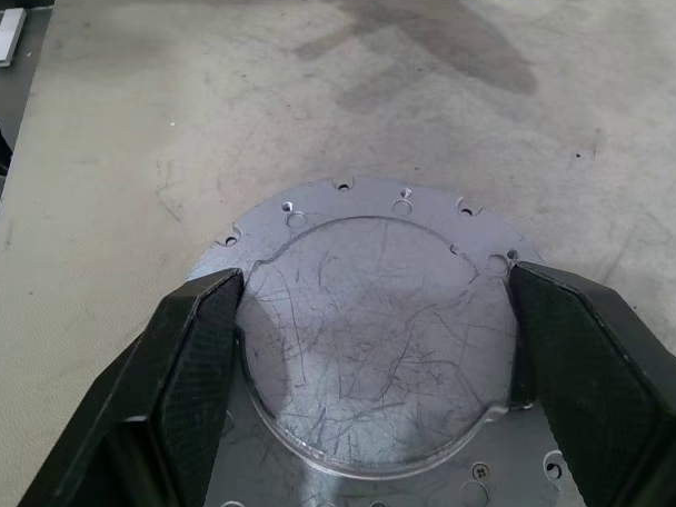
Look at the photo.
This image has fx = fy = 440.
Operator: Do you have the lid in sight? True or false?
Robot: true
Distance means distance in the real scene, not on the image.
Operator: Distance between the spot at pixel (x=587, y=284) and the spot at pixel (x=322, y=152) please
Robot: 9.9 centimetres
